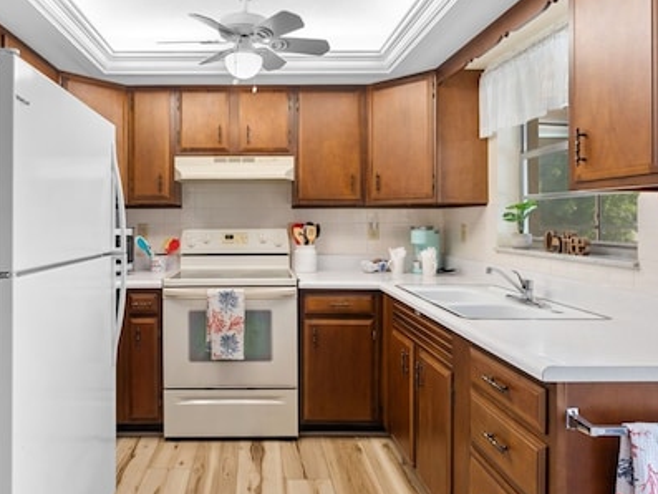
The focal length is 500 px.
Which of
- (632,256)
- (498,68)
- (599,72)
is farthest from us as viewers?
(498,68)

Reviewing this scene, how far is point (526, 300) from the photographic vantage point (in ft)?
8.07

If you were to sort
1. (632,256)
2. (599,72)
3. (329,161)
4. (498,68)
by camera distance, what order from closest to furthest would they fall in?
(599,72), (632,256), (498,68), (329,161)

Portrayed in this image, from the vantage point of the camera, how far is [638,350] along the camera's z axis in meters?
1.54

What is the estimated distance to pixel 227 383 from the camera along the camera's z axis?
2.88m

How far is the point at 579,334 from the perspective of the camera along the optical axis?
1.73 metres

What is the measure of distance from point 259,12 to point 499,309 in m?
1.92

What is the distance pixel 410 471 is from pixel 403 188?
63.7 inches

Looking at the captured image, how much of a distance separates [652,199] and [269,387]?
2026 millimetres

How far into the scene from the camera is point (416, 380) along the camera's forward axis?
2446mm

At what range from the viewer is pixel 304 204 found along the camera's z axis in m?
3.37

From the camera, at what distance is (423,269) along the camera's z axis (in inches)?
129

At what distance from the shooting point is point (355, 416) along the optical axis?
3031mm

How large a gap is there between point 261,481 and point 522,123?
2208 millimetres

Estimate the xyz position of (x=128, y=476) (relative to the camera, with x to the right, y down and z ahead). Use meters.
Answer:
(-1.01, 1.15, 2.45)

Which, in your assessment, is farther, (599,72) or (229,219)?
(229,219)

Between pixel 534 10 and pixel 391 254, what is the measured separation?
1.68 metres

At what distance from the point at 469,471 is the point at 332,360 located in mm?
1222

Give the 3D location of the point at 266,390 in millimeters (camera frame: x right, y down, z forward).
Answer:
(-377, 827, 2918)

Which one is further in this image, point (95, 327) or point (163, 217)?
point (163, 217)

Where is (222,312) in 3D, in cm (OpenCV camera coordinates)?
(-61, 37, 281)

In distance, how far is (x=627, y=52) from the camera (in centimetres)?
157

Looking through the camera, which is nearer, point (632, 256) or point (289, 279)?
point (632, 256)
